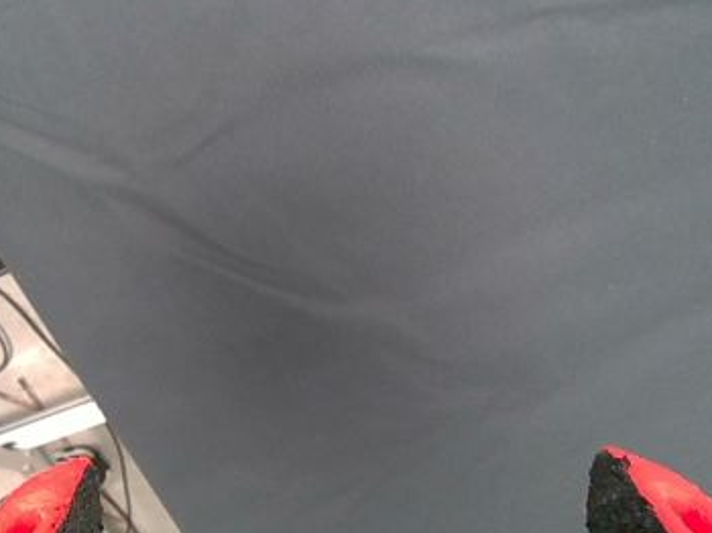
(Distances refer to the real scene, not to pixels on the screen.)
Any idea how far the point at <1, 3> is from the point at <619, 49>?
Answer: Roughly 20.2 centimetres in a straight line.
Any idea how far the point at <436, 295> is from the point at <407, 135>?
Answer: Roughly 6.3 centimetres in a straight line.
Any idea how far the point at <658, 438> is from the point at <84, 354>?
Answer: Roughly 23.6 centimetres in a straight line.
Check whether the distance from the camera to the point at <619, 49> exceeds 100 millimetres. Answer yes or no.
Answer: Yes.
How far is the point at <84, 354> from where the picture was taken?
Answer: Roughly 30.1 centimetres from the viewpoint.
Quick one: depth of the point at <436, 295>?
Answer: About 30.1 centimetres.
